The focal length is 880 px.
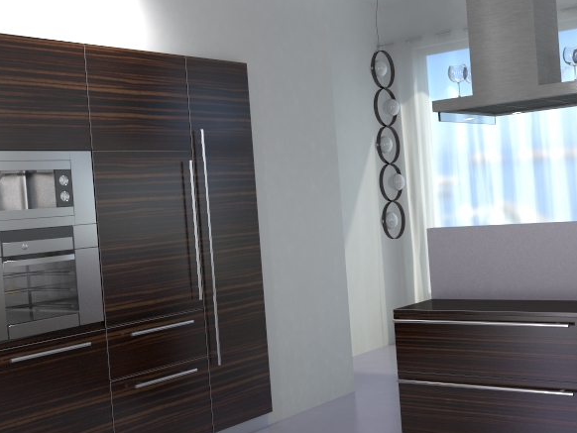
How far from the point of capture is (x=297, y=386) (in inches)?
251

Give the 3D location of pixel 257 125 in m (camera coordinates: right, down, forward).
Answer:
(-0.22, -0.64, 6.16)

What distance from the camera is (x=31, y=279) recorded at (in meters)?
4.56

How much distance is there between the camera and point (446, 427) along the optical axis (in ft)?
16.4

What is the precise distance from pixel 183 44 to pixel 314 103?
55.6 inches

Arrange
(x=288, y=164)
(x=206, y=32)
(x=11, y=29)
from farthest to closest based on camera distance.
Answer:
(x=288, y=164)
(x=206, y=32)
(x=11, y=29)

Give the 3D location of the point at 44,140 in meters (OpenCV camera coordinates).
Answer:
(-1.30, -0.40, 4.67)

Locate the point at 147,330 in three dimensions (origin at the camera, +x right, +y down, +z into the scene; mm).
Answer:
(-821, 663, 5111)

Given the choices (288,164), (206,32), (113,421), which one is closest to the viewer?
(113,421)

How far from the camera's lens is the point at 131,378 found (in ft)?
16.6

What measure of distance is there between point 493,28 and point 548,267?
1459mm

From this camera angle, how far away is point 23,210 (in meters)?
4.54

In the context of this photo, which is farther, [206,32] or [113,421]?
[206,32]

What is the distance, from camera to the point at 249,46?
20.1 feet

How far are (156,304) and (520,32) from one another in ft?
8.82

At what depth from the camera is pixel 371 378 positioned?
24.2ft

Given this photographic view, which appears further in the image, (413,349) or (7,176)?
(413,349)

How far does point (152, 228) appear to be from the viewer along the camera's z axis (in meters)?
5.25

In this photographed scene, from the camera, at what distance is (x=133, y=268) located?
5.12 m

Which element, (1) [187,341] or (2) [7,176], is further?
(1) [187,341]

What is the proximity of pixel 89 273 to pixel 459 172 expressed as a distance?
15.6 feet

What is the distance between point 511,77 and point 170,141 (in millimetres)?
2087

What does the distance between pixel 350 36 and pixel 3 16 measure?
4.70 metres
